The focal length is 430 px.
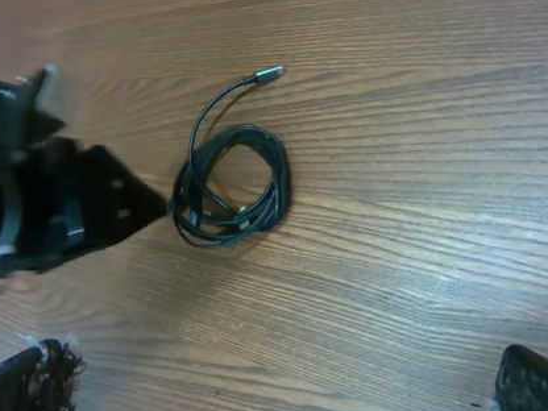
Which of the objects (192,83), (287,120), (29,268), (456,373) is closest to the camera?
(29,268)

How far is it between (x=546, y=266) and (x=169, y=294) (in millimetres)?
349

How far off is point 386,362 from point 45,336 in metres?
0.432

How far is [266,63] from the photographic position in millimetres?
450

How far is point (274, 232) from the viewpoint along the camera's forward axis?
408 mm

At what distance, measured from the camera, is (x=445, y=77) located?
0.354m

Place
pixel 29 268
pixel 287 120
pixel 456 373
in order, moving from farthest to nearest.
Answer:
pixel 287 120, pixel 456 373, pixel 29 268

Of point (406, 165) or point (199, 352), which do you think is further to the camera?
point (199, 352)

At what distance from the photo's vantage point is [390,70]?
38.0 cm

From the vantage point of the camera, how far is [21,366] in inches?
3.10

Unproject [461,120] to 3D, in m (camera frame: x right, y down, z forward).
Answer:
(0.153, -0.069, 0.341)

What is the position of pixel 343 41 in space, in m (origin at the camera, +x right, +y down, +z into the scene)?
(0.067, -0.158, 0.409)

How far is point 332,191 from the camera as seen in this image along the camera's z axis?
1.269 feet

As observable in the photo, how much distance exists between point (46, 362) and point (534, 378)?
9.4cm

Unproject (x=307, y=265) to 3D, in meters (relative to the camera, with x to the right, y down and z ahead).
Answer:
(0.031, 0.054, 0.386)

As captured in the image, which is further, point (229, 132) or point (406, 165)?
point (229, 132)

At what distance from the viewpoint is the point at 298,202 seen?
402 mm

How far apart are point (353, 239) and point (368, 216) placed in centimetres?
2.3

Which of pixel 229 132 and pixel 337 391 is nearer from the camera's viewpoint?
pixel 337 391

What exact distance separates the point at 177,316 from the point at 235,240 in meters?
0.106

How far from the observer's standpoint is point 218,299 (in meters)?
0.427

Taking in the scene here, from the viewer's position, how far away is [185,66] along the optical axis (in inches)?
19.99

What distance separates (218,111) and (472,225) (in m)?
0.286
